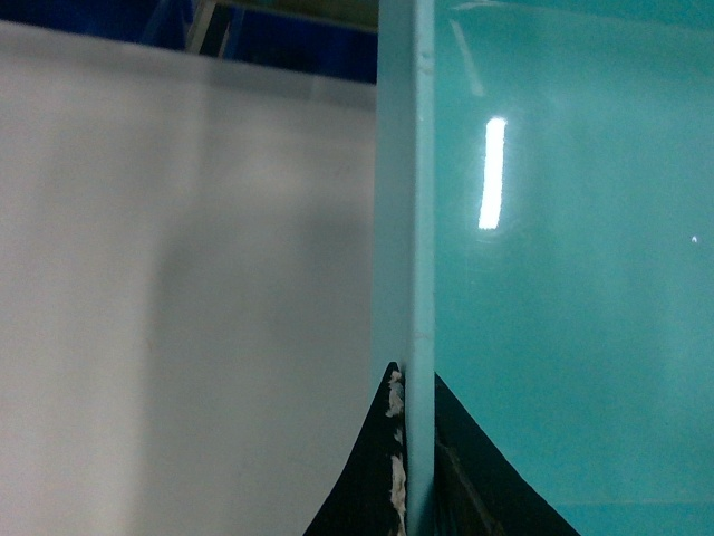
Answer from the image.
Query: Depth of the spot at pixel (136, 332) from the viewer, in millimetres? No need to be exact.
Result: 273 mm
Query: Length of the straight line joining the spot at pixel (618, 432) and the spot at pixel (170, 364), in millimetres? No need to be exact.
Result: 237 mm
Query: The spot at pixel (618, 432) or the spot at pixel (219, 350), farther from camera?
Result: the spot at pixel (219, 350)
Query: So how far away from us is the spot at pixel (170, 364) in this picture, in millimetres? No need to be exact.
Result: 270 mm
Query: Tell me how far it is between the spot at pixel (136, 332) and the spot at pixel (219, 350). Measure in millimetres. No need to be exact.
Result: 50 mm
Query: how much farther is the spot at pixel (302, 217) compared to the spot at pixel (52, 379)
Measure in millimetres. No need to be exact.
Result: 74 mm
